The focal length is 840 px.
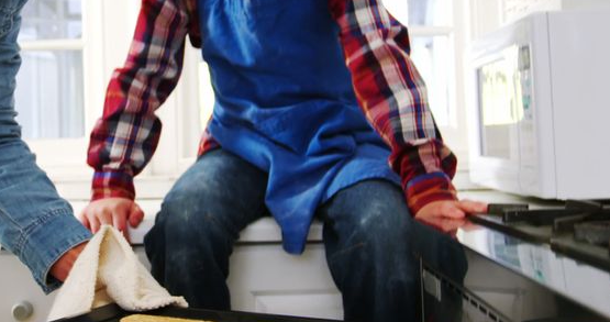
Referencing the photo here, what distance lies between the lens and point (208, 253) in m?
1.08

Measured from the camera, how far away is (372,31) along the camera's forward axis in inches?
49.0

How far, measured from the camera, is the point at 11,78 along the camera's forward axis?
105 centimetres

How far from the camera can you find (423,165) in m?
1.17

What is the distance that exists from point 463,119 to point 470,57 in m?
0.34

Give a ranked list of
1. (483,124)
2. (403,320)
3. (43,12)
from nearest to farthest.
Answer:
(403,320)
(483,124)
(43,12)

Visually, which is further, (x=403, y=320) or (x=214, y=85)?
(x=214, y=85)

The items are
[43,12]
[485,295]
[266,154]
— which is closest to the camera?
[485,295]

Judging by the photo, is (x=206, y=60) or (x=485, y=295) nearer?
(x=485, y=295)

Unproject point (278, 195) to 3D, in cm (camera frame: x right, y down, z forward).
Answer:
(-4, 5, 121)

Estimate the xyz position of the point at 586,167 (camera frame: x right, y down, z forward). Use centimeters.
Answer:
(40, 1, 128)

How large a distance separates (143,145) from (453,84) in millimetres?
860

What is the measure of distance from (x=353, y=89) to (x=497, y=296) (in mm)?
757

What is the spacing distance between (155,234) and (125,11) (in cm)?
84

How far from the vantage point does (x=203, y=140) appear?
1363 millimetres

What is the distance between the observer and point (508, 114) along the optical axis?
1408 mm

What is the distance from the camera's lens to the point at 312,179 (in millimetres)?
1220

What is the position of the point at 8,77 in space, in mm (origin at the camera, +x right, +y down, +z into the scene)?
(-382, -107, 1039)

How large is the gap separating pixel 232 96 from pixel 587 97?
53cm

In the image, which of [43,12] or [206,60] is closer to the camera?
[206,60]

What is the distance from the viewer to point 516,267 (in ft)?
1.89

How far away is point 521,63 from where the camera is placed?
1324 millimetres
